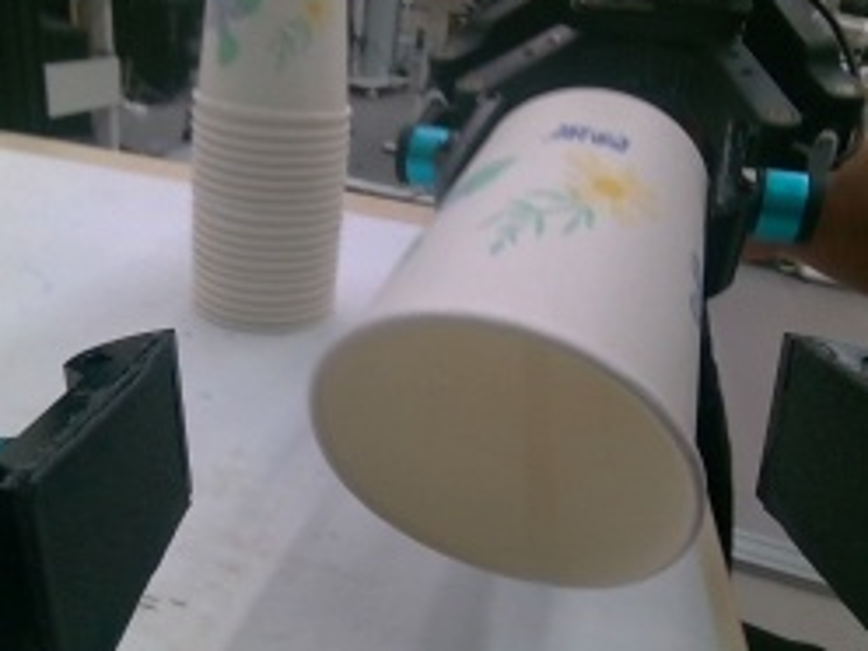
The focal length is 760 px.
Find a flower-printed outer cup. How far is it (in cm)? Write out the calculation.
Pixel: (274, 50)
Edges: (204, 29), (344, 29)
Size in pixels = 344 − 204 = 140 px
Actual size ≈ 5.8 cm
Depth = focal length × actual size / size in pixels = 760 × 5.8 / 140 = 31.5 cm
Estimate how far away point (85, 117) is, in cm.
276.9
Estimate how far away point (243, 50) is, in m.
0.310
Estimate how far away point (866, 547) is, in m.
0.083
